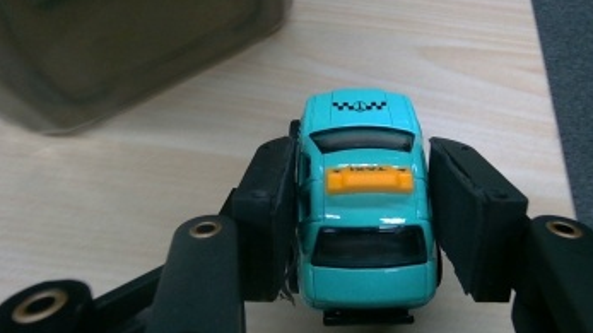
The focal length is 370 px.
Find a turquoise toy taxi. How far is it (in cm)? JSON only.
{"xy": [368, 248], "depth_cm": 8.1}
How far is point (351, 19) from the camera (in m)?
0.176
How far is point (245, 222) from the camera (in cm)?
7.1
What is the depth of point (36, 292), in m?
0.055
